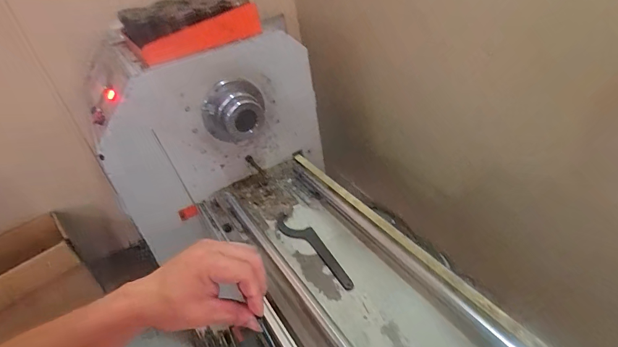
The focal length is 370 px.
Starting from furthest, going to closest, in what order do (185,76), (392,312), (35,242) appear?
1. (35,242)
2. (185,76)
3. (392,312)

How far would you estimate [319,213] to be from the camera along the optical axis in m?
1.068

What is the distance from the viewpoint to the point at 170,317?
1.085ft

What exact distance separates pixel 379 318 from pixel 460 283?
20.0cm

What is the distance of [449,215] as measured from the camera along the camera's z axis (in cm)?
156.7

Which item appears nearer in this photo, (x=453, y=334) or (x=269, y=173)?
(x=453, y=334)

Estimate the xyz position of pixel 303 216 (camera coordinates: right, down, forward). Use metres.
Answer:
(-0.017, 0.125, 1.075)

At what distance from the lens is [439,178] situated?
1.577 metres

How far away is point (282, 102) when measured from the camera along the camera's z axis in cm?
118.7

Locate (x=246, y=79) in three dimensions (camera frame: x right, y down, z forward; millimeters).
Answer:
(-185, -276, 1086)

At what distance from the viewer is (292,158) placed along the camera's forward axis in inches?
52.01

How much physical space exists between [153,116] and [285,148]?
450mm

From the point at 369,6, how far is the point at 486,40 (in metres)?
0.598

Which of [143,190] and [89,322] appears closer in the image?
[89,322]

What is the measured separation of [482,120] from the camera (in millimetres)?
1342

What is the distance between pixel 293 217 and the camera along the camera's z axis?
1082mm

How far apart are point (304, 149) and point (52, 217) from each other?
1.423m

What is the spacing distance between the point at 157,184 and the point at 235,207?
24.0 cm

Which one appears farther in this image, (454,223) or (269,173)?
(454,223)

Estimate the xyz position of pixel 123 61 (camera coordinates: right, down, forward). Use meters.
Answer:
(-0.630, -0.381, 1.249)

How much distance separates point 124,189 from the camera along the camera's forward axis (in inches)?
43.53

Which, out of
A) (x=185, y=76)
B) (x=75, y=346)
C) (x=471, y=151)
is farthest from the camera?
(x=471, y=151)

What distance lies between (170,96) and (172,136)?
12.2 cm
